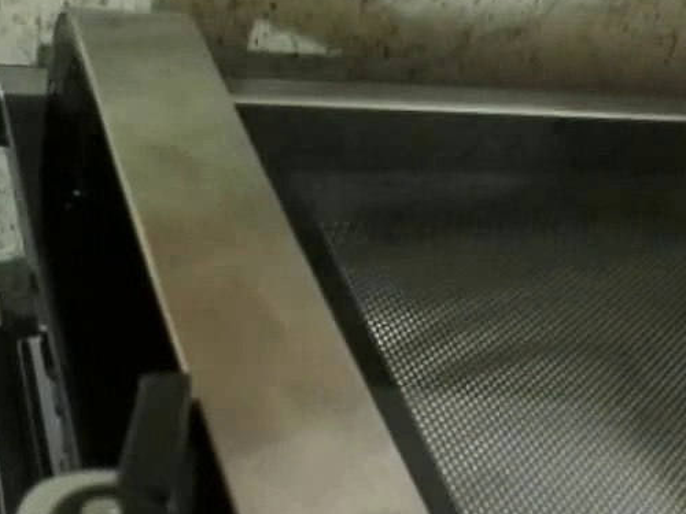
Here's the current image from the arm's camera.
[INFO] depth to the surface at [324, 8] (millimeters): 343
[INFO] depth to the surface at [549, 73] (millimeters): 399
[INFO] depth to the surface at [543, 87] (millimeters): 403
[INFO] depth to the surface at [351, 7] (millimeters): 346
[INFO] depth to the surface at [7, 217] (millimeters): 351
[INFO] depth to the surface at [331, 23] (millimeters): 347
